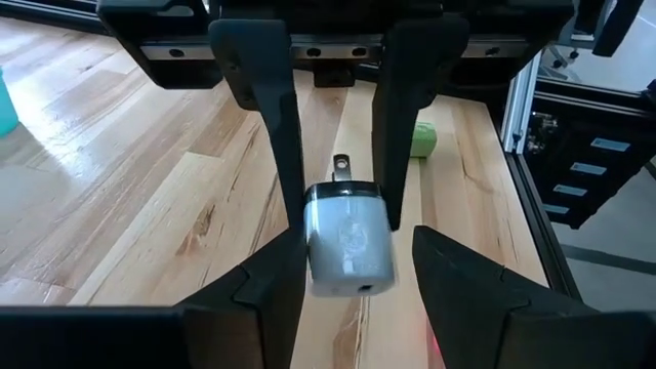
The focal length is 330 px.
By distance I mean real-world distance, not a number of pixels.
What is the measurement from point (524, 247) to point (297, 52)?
0.24m

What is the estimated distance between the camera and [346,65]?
0.16 metres

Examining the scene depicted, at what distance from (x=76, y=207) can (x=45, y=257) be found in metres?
0.04

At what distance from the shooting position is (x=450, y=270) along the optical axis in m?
0.08

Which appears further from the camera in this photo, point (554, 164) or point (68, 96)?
point (554, 164)

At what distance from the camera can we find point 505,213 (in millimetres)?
298

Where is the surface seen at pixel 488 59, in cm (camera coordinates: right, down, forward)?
(7.9, -6.3, 16.4)

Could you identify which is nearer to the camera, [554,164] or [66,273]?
[66,273]

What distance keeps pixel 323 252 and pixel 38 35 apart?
56.4cm

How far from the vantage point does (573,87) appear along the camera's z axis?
17.98 inches

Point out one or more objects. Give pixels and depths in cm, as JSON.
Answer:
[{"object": "green block", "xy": [422, 138], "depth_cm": 32.4}]

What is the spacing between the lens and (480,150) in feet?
1.20

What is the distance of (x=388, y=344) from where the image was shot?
20.4cm

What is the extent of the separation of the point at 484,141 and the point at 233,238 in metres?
0.30

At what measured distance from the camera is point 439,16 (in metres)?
0.13

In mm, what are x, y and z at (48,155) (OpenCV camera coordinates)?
(-246, -28, 287)

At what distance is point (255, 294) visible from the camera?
0.06 metres

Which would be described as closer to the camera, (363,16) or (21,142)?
(363,16)
